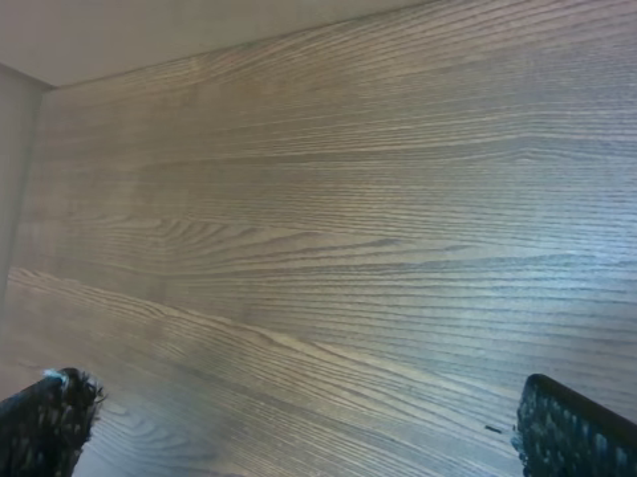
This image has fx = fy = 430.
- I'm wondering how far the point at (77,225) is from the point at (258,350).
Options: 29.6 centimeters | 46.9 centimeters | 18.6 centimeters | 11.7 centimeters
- 46.9 centimeters
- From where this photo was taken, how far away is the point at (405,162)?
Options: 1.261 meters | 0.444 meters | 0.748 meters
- 0.444 meters
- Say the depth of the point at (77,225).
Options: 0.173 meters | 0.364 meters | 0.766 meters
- 0.766 meters
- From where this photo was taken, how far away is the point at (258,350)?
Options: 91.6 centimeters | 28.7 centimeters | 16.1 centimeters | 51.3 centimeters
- 51.3 centimeters
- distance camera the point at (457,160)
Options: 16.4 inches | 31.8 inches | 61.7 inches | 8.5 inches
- 16.4 inches
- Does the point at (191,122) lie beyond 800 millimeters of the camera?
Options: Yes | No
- No
